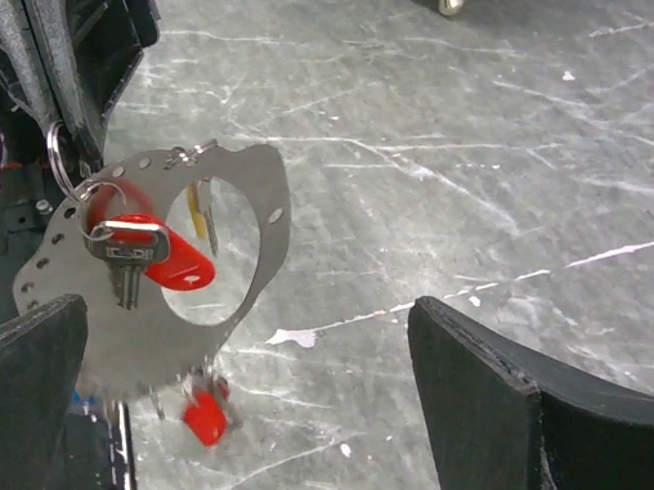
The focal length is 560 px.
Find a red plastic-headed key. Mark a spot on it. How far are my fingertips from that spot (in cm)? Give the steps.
Where the fingertips would meet: at (247, 308), depth ≈ 14.9 cm
Red plastic-headed key: at (204, 414), depth ≈ 35.7 cm
Forward = object depth − fingertip depth = 35.7 − 14.9 = 20.8 cm
Right of the fingertips ≈ -3.6 cm
Down from the fingertips ≈ 9.5 cm
Straight-line distance = √(forward² + right² + down²) = √(20.8² + (-3.6)² + 9.5²) = 23.1 cm
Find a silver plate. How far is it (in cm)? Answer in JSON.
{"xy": [147, 349], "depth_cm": 18.4}
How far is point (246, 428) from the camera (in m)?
0.365
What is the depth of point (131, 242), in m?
0.164
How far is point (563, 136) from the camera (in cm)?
47.7
